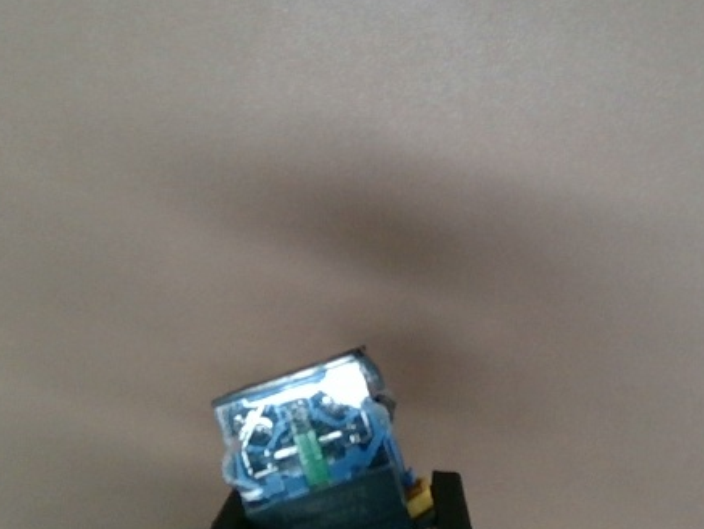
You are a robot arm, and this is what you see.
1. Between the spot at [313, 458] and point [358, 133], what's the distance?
0.14 m
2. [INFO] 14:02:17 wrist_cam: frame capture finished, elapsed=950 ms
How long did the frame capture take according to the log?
950 ms
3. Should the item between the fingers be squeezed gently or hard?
gently
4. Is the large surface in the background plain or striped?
plain
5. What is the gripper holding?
a small clear-cased blue part
